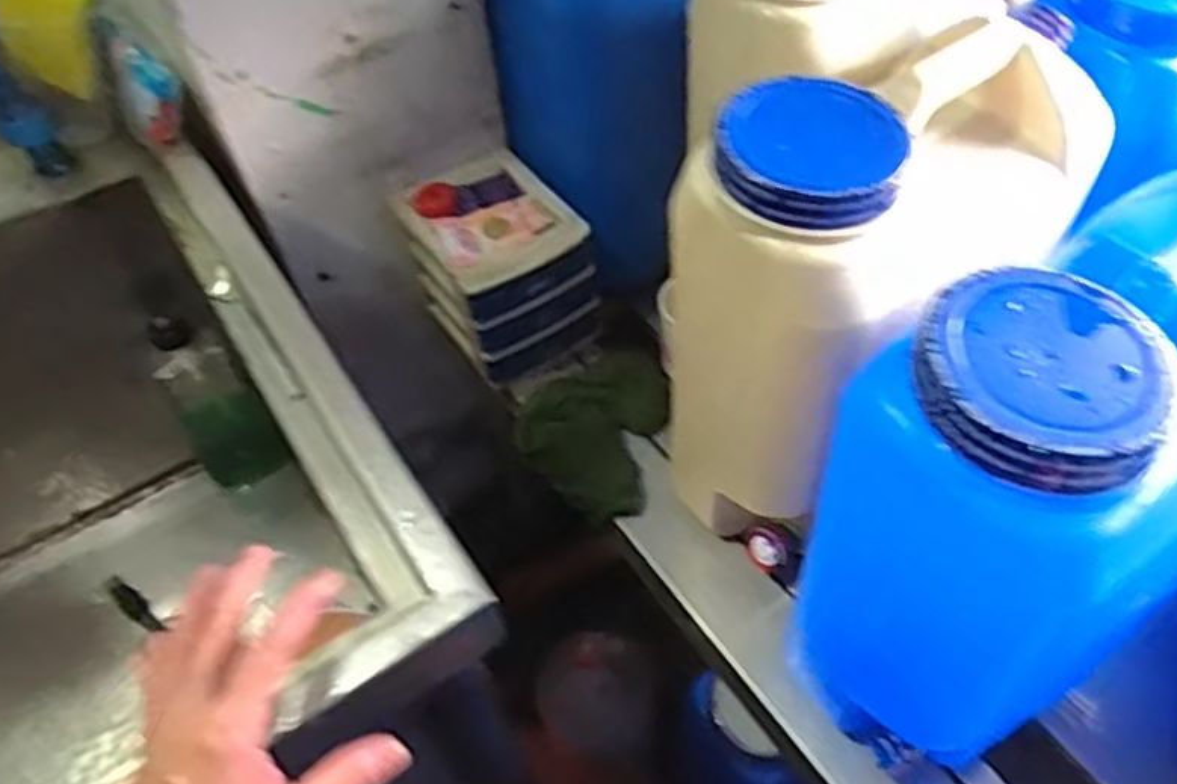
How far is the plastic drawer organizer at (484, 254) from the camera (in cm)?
92.1
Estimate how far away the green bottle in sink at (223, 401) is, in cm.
96.5
